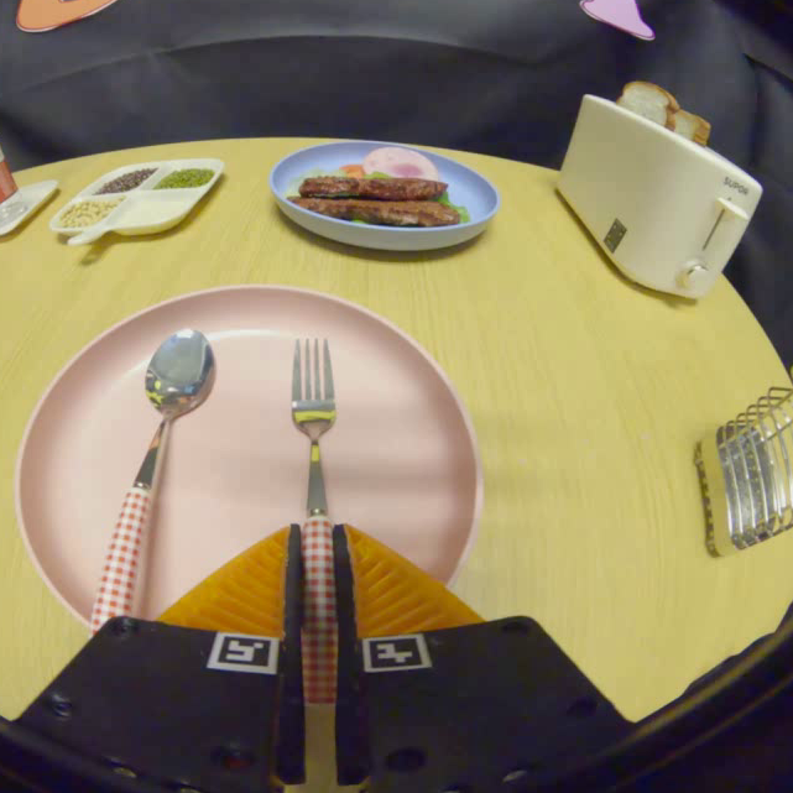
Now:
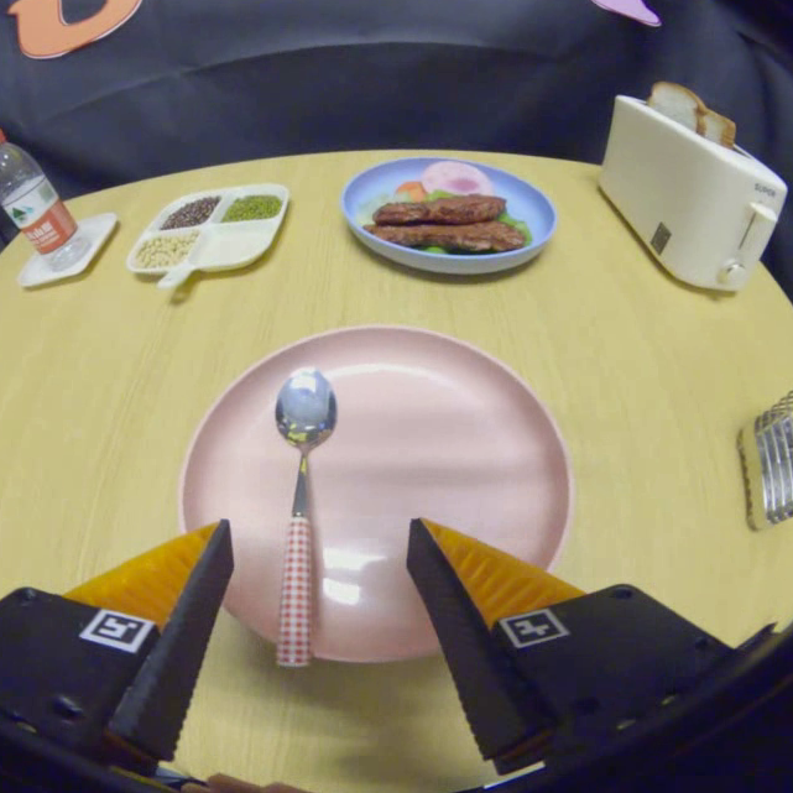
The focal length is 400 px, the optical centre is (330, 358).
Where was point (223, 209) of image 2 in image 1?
[156, 179]
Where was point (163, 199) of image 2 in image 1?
[105, 169]
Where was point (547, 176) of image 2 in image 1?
[500, 172]
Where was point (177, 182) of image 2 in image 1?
[126, 156]
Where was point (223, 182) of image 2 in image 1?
[166, 156]
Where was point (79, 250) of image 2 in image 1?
[15, 212]
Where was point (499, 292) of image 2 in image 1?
[424, 272]
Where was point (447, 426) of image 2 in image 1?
[336, 401]
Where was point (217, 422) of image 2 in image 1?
[80, 375]
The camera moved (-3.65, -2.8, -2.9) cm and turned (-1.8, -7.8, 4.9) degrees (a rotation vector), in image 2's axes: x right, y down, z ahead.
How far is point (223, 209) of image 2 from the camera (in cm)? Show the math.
In image 1: (156, 179)
Lens distortion: too large to triangulate
Depth ≈ 39.8 cm
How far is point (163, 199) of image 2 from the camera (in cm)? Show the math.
In image 1: (105, 169)
Lens distortion: too large to triangulate
Depth ≈ 48.1 cm
